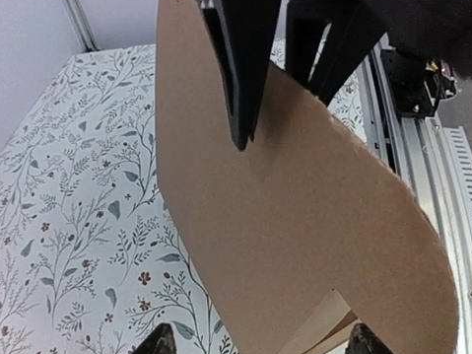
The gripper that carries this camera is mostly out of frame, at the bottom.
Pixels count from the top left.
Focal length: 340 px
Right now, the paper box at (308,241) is 0.061 m from the gripper tips.
